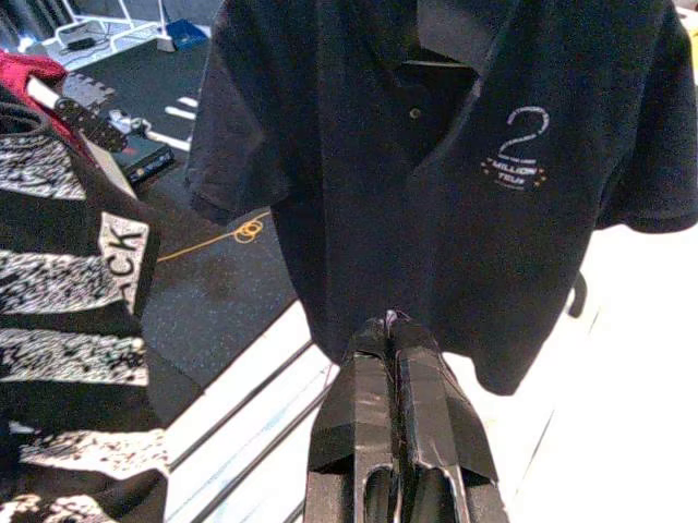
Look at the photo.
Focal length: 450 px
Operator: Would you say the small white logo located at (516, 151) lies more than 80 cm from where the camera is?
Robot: No.
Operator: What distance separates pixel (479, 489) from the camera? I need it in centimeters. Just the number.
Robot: 6.3
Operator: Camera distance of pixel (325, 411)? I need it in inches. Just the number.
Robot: 3.0
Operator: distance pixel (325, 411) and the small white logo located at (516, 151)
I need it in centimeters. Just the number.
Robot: 41.5
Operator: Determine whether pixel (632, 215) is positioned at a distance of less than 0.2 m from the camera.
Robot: No.
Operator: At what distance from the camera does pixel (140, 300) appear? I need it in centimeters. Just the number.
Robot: 40.5
